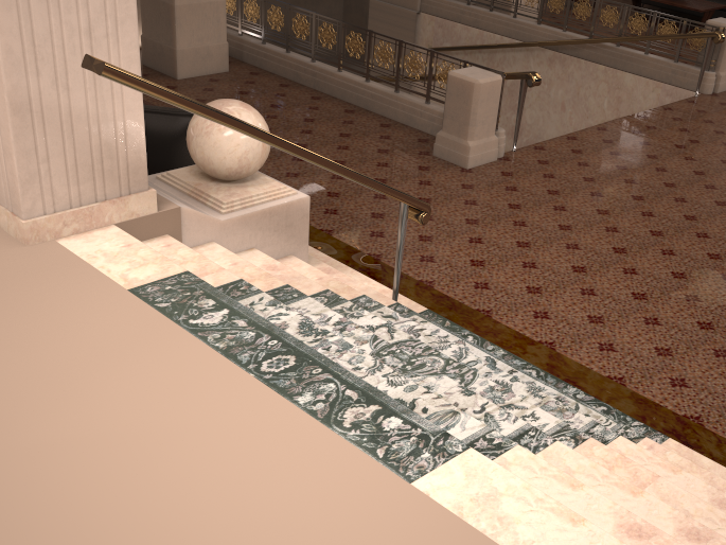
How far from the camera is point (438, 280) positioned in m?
6.79

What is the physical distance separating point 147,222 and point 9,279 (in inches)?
36.8

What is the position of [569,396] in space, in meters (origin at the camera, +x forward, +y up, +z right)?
(4.98, -0.67, 1.12)

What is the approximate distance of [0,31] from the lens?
4246 mm

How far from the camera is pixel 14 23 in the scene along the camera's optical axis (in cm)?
428

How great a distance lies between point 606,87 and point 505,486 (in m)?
10.6

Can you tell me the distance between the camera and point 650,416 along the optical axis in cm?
538

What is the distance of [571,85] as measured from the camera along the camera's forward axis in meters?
13.3

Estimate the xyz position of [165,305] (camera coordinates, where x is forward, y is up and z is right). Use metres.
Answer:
(4.22, -0.15, -0.88)

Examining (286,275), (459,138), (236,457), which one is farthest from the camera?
(459,138)

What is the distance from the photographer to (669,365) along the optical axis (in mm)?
5921

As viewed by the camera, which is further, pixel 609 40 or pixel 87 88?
pixel 609 40

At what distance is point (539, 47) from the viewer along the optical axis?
1351cm

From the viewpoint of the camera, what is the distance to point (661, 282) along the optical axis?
7.00 meters

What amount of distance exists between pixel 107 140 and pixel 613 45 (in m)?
9.56

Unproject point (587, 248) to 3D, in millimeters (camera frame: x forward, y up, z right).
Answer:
(7464, 188, 1797)

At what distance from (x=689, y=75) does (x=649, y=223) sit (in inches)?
189

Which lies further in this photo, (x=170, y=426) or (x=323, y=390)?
(x=323, y=390)

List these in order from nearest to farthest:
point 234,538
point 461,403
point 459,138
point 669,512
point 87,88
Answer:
point 234,538 → point 669,512 → point 461,403 → point 87,88 → point 459,138

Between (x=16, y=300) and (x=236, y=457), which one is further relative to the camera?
(x=16, y=300)

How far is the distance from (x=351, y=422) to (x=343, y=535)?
0.63 meters

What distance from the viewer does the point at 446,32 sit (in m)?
14.7

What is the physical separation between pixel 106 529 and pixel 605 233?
5.71 m
